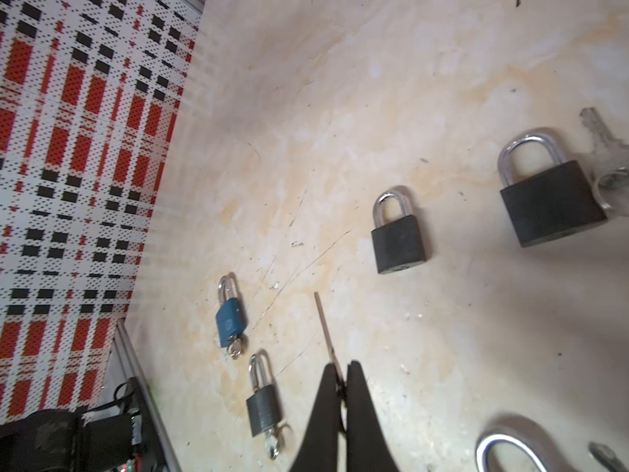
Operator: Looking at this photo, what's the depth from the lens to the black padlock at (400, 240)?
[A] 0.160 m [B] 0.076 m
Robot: A
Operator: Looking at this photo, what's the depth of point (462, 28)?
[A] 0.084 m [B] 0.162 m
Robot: B
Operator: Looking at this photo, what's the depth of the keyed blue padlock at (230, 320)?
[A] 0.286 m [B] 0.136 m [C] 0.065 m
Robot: A
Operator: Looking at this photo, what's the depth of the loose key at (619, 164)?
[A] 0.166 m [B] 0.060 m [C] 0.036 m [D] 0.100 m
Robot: D
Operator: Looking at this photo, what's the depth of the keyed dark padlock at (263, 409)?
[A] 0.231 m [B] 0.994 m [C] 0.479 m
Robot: A
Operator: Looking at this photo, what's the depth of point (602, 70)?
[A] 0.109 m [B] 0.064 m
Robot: A
